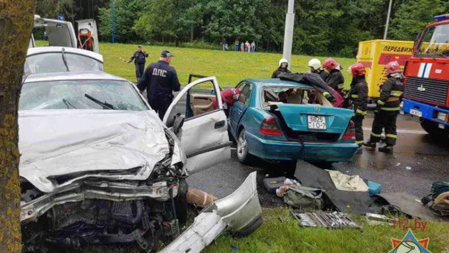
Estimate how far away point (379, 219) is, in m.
3.961
